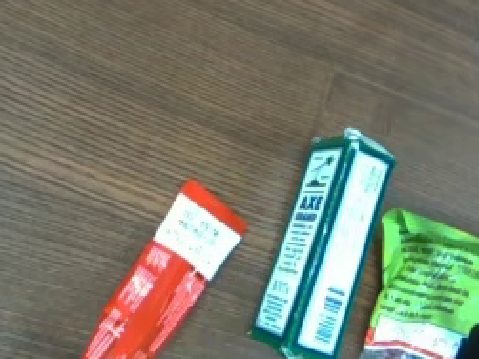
1. Not the length, the width: how wide is the green box?
approximately 3.4 cm
2. Can u tell how long the green box is
approximately 9.6 cm
3. Compute the depth of the green box in camera coordinates.
approximately 26.0 cm
